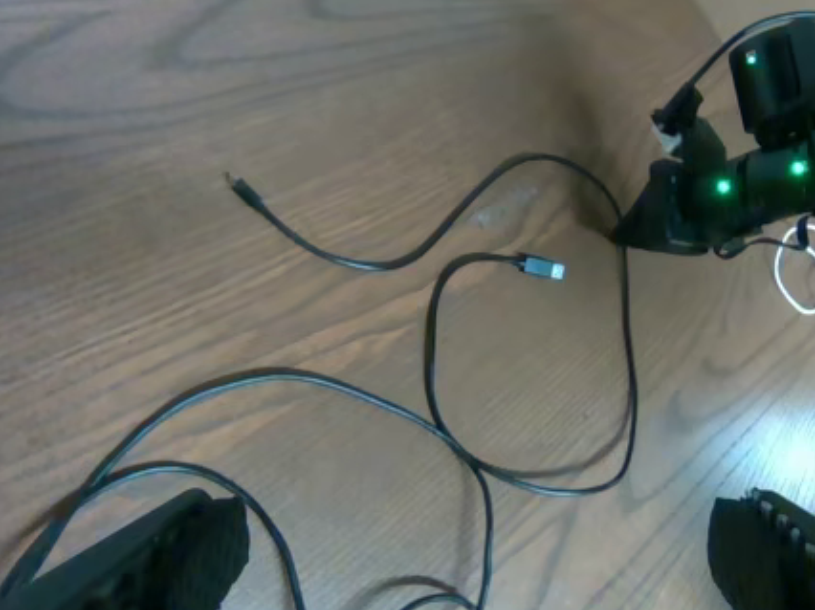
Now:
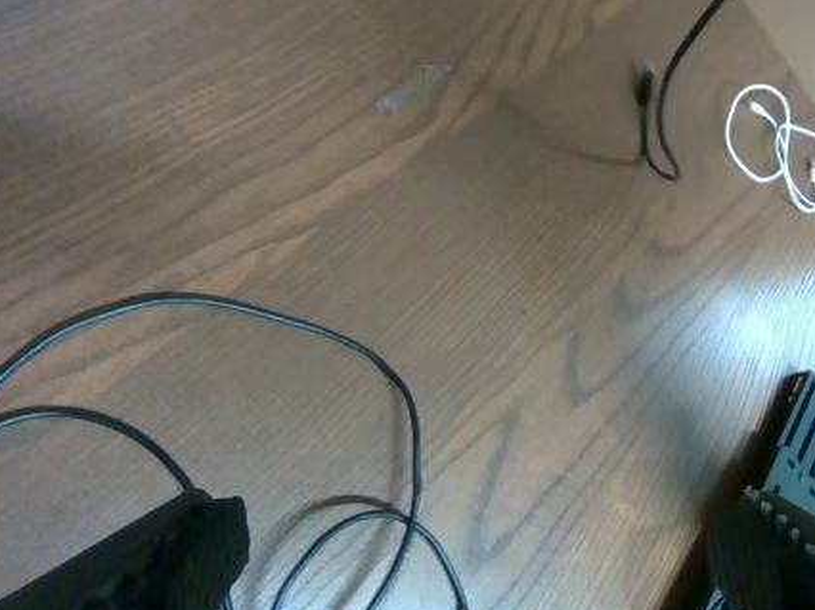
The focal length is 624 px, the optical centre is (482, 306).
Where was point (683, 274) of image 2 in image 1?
[732, 395]
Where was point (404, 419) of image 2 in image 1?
[476, 507]
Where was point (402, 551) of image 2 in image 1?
out of view
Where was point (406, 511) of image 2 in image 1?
[473, 595]
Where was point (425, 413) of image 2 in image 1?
[496, 502]
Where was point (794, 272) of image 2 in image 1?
out of view
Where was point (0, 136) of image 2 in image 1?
[169, 222]
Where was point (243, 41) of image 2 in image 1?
[368, 156]
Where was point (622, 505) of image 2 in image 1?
out of view
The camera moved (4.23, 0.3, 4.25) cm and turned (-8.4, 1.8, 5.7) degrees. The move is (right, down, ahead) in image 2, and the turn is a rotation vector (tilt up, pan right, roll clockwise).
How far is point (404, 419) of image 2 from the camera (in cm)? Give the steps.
Same point in image 1: (476, 507)
Lens distortion: small
Corrected for the turn = (476, 507) rotated by (8.4, -1.8, -5.7) degrees = (472, 411)
Disparity in x = 472 - 404 = 68 px
Pixels from centre = 472 - 482 = -10 px
Depth = (focal length · move right - pixels from centre · move ahead) / disparity = (624 · 4.23 - (-10) · 4.25) / 68 = (2639.52 - (-42.5)) / 68 = 2682.02 / 68 = 39.4 cm
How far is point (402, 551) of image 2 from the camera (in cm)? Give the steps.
Same point in image 1: out of view, so can't triangulate
Depth ≈ 36.4 cm
